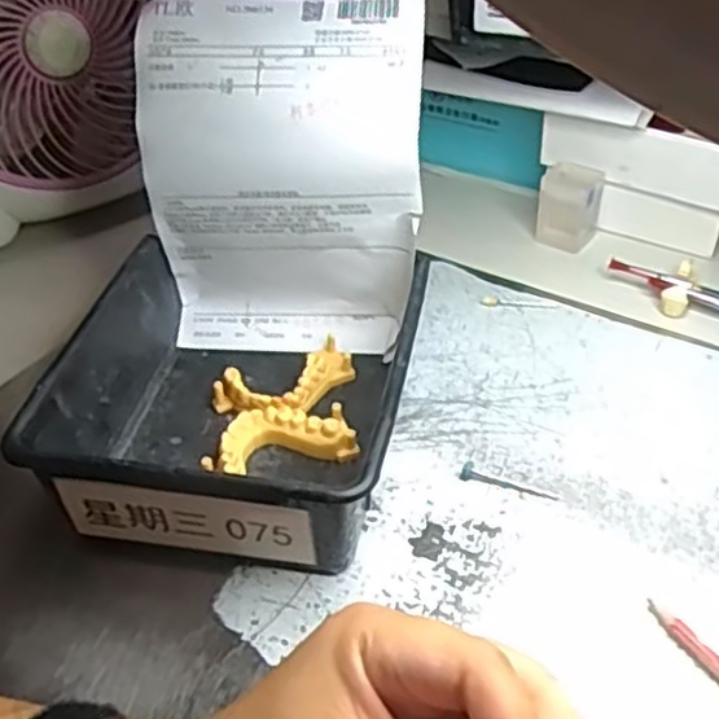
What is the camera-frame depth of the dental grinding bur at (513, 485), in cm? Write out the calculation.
Edges: (459, 474), (560, 498)
Real size across the view ≈ 5.2 cm
Apparent size = √((560 - 459)² + (498 - 474)²) = 104 px
Focal length ≈ 860 px
Distance = focal length · real size / apparent size = 860 · 5.2 / 104 = 43.0 cm
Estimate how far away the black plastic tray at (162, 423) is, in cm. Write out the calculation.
Edges: (33, 386), (390, 442)
Real size across the view ≈ 18.0 cm
Apparent size = √((390 - 33)² + (442 - 386)²) = 361 px
Distance = focal length · real size / apparent size = 860 · 18.0 / 361 = 42.9 cm
